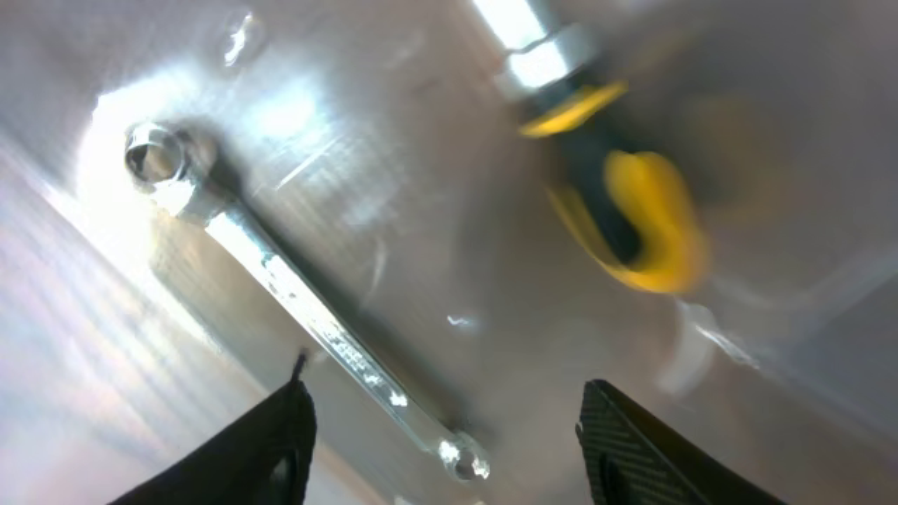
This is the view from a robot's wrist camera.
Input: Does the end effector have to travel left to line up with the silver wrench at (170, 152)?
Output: yes
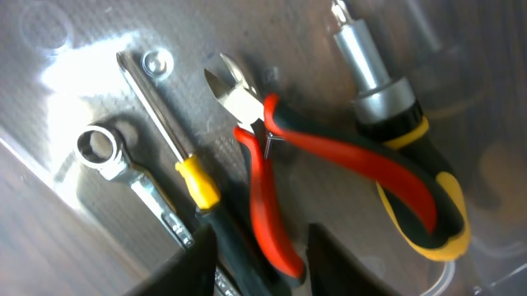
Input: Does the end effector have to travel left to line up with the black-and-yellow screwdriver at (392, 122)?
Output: no
